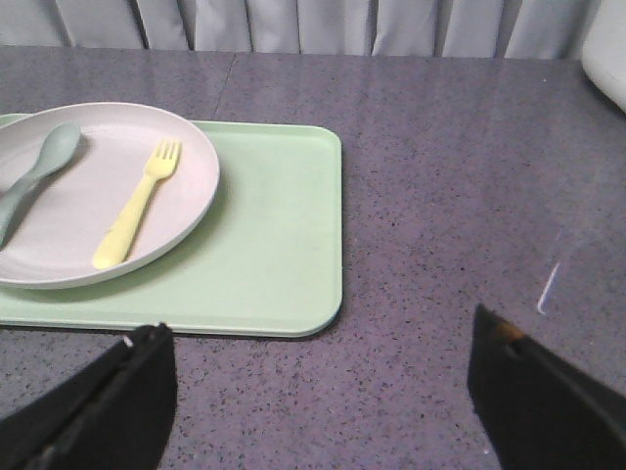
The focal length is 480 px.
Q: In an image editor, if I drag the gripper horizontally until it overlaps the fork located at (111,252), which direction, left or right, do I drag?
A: left
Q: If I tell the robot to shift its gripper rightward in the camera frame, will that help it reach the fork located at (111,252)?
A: no
